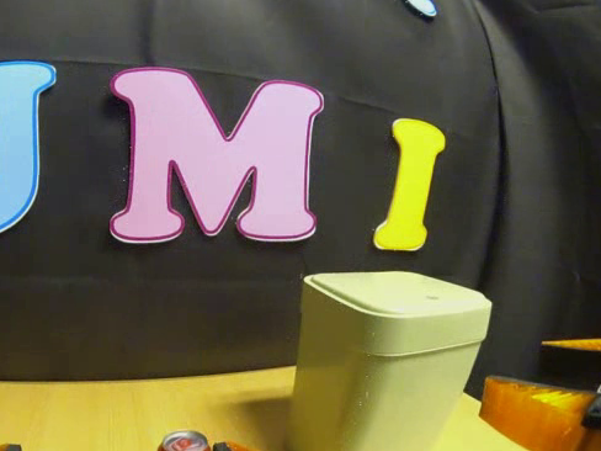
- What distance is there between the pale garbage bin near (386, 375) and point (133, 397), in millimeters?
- Straight-line distance, the pale garbage bin near (386, 375) to point (133, 397): 481mm.
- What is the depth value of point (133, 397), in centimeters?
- Seen from the camera, point (133, 397) lies at a depth of 60.3cm.
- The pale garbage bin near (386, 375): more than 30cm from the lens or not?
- yes
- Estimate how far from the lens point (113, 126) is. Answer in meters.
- Point (113, 126) has a depth from the camera of 0.542m.
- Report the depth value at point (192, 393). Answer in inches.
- Point (192, 393) sits 25.8in from the camera.
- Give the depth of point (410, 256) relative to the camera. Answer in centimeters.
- The estimated depth of point (410, 256) from the camera is 85.8cm.
